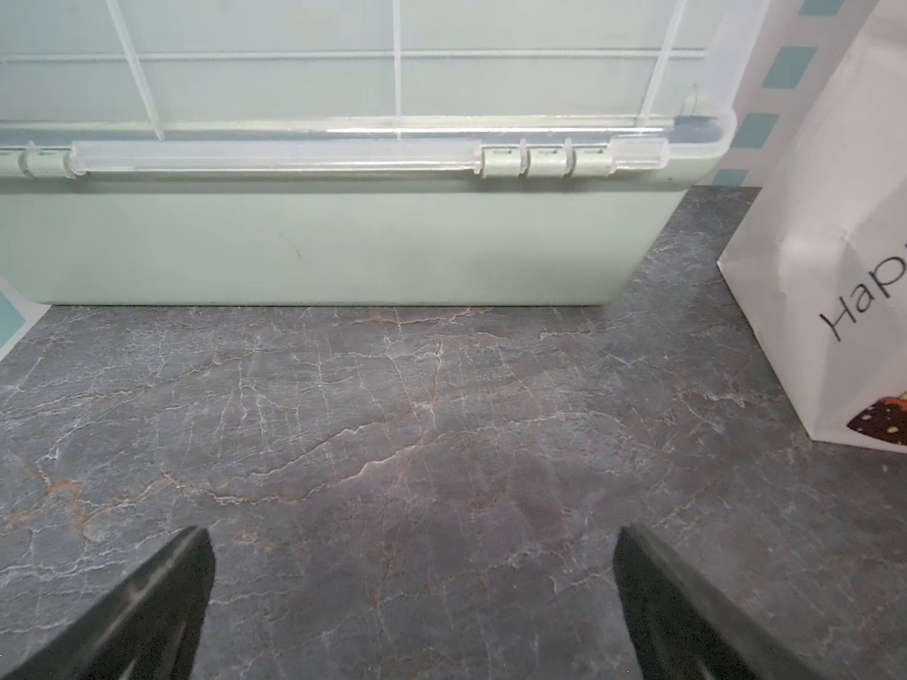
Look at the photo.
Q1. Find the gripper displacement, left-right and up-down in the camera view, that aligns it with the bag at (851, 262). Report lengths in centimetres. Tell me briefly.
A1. 21.4 cm right and 2.4 cm up in the tool frame.

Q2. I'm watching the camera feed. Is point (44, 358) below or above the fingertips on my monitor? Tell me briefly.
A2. In the photo, point (44, 358) is above the fingertips.

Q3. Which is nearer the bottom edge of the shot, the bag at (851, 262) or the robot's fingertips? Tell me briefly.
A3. The robot's fingertips are nearer the bottom of the shot than the bag at (851, 262).

